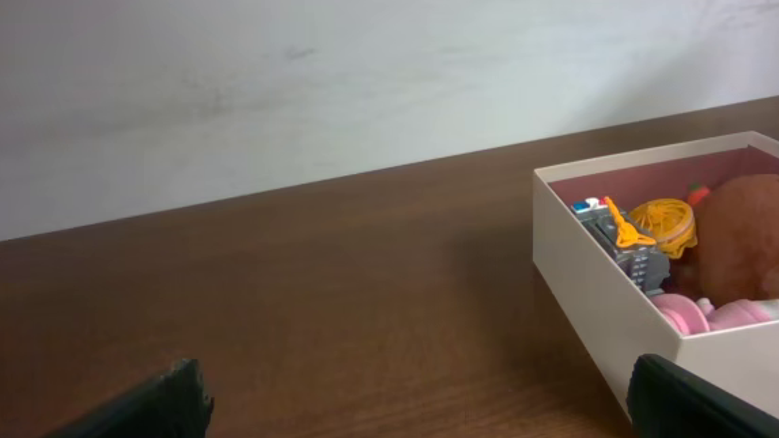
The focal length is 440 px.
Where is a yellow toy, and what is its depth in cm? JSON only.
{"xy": [664, 215], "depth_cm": 33.1}
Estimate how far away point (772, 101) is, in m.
0.656
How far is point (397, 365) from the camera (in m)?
0.322
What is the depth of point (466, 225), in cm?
47.4
